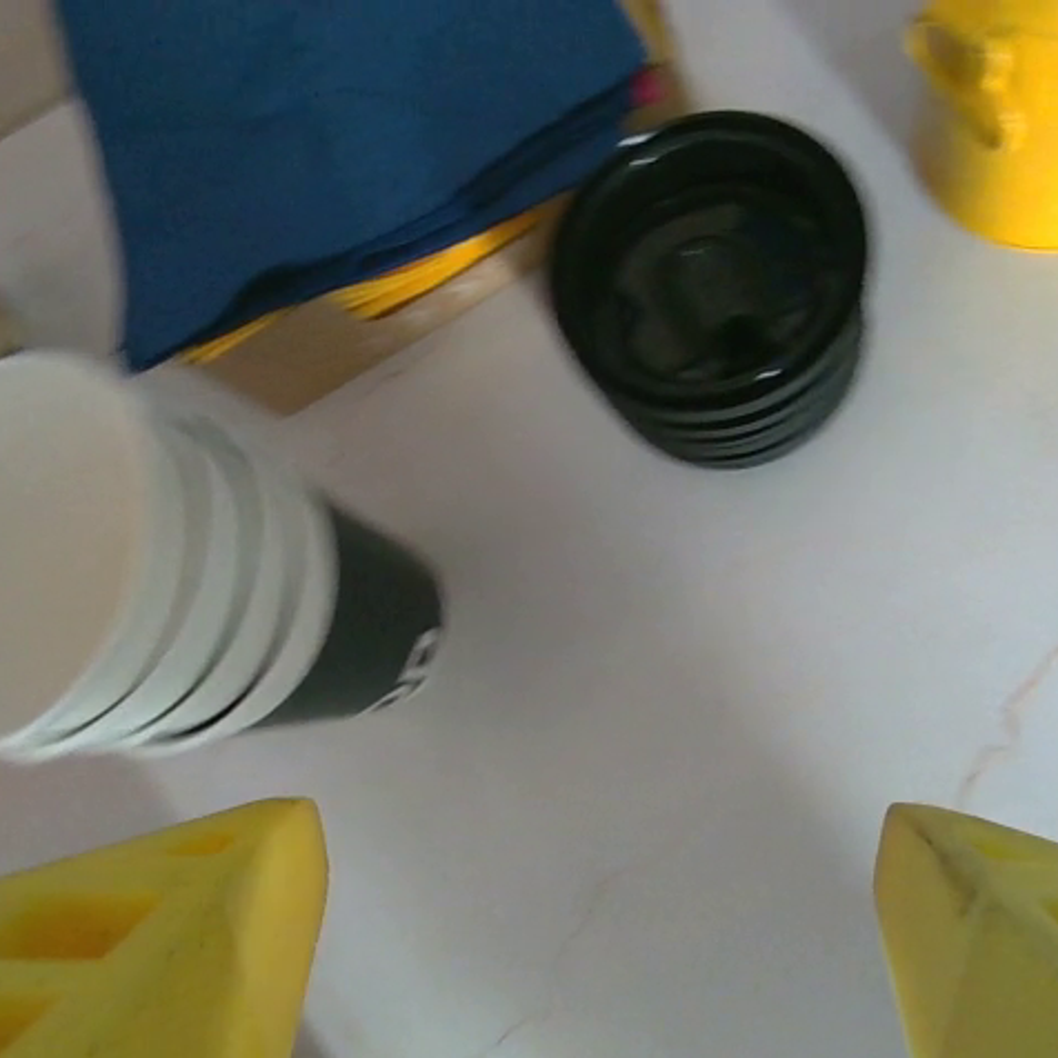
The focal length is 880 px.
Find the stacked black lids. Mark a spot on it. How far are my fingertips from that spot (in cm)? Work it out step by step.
Where the fingertips would meet: pixel (601, 845), depth: about 9.4 cm
Stacked black lids: pixel (710, 285), depth: about 25.0 cm
Ahead = object depth - fingertip depth = 25.0 - 9.4 = 15.6 cm
Right of the fingertips: about 3.3 cm
Down from the fingertips: about -10.5 cm
Total distance = sqrt(ahead^2 + right^2 + down^2) = sqrt(15.6^2 + 3.3^2 + (-10.5)^2) = 19.1 cm
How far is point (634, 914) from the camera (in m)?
0.281
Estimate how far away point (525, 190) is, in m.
0.281
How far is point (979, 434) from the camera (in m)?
0.278
